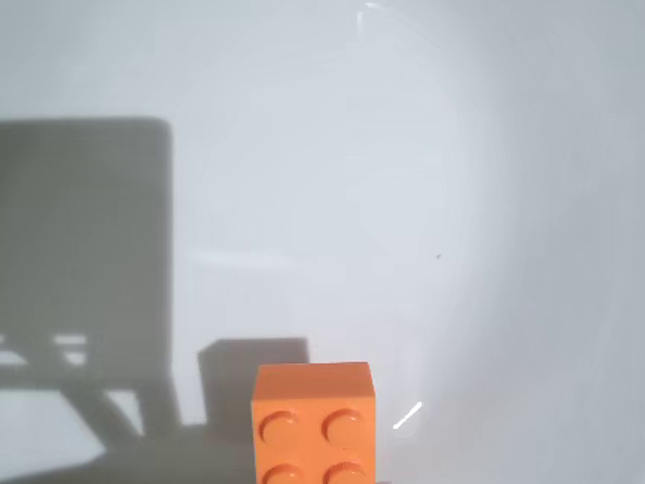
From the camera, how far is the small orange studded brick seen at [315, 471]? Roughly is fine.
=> Somewhere near 8 centimetres.
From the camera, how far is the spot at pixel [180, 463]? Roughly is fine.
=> Somewhere near 11 centimetres.
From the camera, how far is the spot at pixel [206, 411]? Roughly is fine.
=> Somewhere near 11 centimetres.
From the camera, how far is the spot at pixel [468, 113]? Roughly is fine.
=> Somewhere near 11 centimetres.
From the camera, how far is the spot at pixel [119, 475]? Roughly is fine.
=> Somewhere near 11 centimetres.
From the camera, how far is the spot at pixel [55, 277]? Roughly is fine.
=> Somewhere near 11 centimetres.
